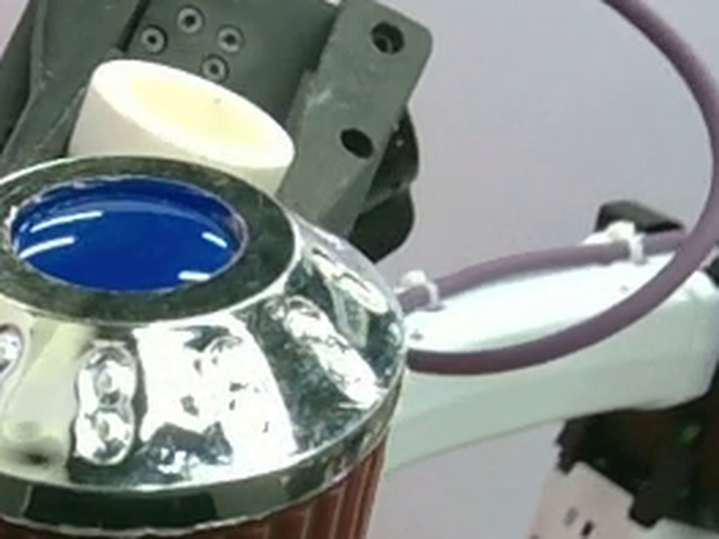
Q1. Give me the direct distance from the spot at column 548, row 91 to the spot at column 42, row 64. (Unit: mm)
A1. 620 millimeters

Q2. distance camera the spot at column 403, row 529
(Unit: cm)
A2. 87.8 centimeters

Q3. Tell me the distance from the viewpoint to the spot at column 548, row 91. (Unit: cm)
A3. 81.0 centimeters

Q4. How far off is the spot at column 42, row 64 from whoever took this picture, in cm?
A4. 21.9 centimeters

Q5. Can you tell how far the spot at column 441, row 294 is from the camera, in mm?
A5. 448 millimeters

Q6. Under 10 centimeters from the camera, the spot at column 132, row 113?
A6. no

